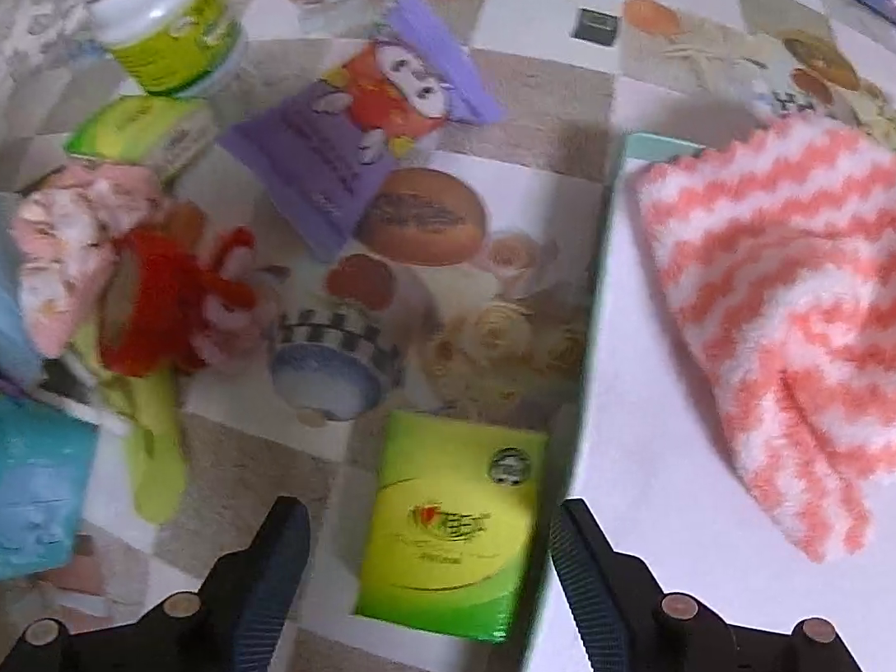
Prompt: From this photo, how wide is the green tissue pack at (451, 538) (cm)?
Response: 4.6 centimeters

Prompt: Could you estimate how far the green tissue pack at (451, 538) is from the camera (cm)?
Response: 13.6 centimeters

